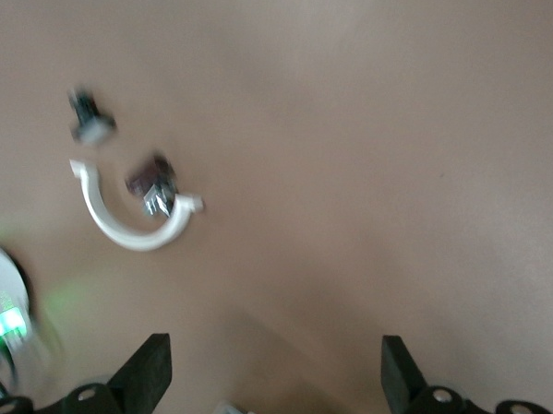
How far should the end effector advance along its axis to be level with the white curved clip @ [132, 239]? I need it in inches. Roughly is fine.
roughly 14 inches
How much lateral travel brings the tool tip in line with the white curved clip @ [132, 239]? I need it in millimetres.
left: 230 millimetres
